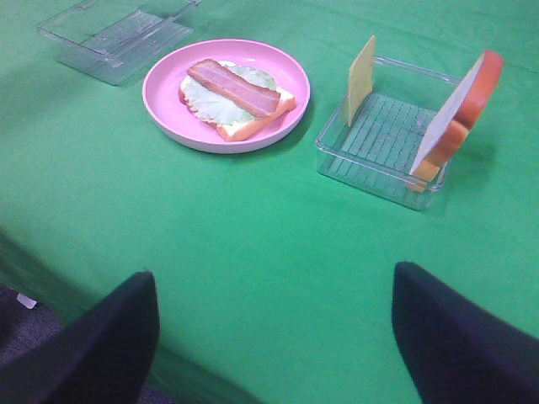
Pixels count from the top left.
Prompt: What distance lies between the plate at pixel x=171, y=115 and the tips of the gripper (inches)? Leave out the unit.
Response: 16.9

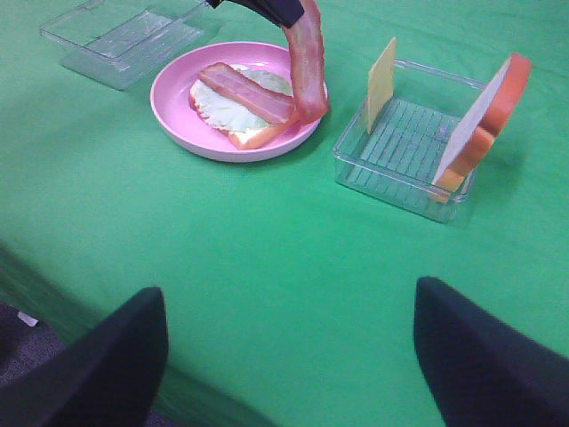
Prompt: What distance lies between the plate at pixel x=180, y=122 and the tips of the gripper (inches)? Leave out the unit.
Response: 16.9

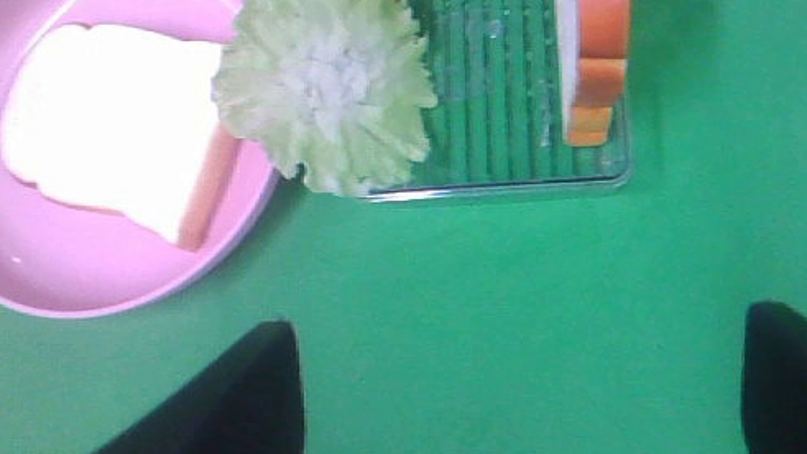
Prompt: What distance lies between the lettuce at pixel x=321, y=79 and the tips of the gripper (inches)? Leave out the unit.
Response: 11.0

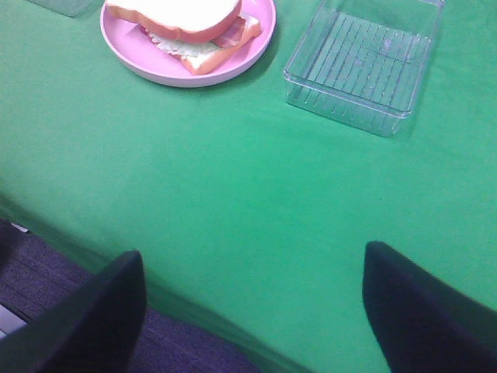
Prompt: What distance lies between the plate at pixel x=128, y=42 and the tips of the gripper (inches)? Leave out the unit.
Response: 16.4

